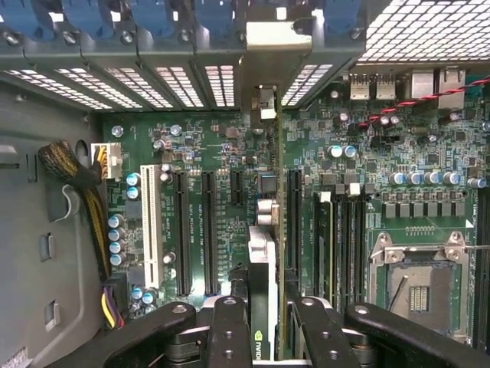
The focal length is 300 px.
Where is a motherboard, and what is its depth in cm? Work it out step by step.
Pixel: (381, 193)
Edge pixels: (109, 222), (477, 216)
Size in the image = √((477 - 109)² + (222 - 216)²) = 368 px
Real size ≈ 27.2 cm
Distance = focal length × real size / size in the image = 300 × 27.2 / 368 = 22.2 cm
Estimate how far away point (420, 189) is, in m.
0.223
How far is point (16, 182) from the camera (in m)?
0.141
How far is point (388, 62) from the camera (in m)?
0.181
